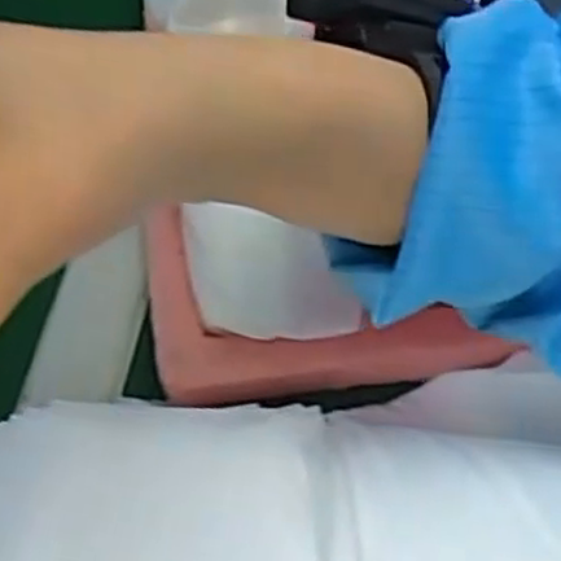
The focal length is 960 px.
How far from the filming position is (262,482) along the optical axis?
0.332 metres

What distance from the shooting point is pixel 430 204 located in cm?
27.8

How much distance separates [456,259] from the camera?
0.290m

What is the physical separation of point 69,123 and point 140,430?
15.8 centimetres

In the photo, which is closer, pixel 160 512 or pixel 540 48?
pixel 540 48

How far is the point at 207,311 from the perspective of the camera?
395mm

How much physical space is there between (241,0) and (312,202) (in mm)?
163

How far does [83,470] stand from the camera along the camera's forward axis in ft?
1.082

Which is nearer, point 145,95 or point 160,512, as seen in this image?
point 145,95

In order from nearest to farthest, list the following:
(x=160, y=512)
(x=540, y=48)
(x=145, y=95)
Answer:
(x=145, y=95)
(x=540, y=48)
(x=160, y=512)

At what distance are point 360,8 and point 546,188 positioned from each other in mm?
80

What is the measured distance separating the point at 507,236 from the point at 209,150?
3.92 inches

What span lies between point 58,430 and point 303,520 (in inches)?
3.67

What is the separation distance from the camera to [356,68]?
27.1 centimetres

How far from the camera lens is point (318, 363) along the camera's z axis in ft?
1.268

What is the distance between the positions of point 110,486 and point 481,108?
0.171m

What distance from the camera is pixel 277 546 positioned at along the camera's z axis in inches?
12.63

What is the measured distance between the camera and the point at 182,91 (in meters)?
0.229

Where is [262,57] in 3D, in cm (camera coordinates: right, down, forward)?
(-0.5, -5.9, 24.9)

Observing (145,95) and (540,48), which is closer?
(145,95)

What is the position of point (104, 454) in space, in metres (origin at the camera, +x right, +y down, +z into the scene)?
(-0.060, 0.058, 0.336)

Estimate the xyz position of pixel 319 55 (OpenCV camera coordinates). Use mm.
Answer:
(11, -63, 265)

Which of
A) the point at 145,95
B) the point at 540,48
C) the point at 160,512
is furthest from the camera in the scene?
the point at 160,512
